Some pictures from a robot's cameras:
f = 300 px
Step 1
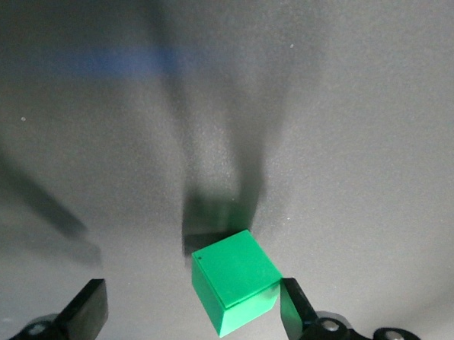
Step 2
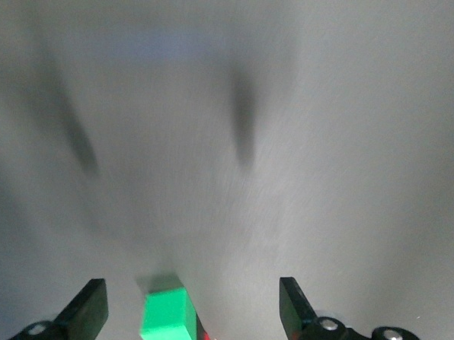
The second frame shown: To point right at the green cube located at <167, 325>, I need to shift 0.9 inches to the left and 1.7 inches down.
